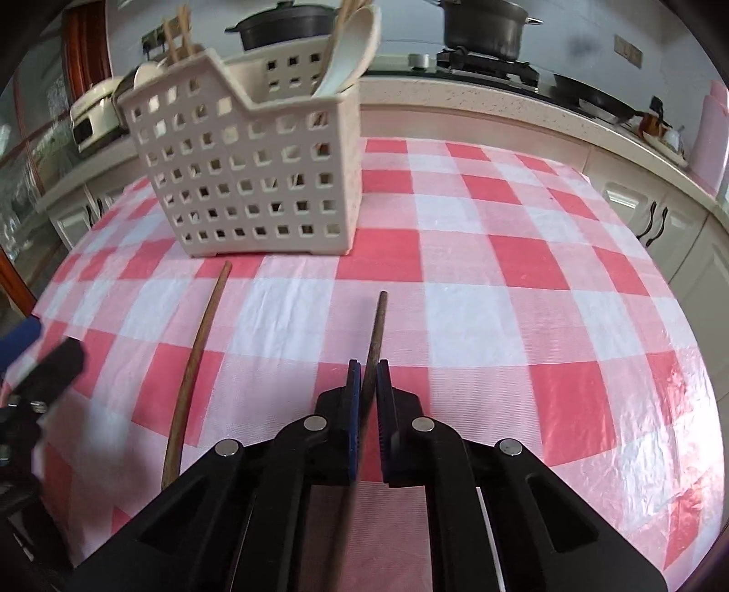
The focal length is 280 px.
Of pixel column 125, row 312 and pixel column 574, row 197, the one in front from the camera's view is pixel column 125, row 312.
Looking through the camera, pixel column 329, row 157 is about 13.4 cm away.
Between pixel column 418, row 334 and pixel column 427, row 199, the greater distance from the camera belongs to pixel column 427, row 199.
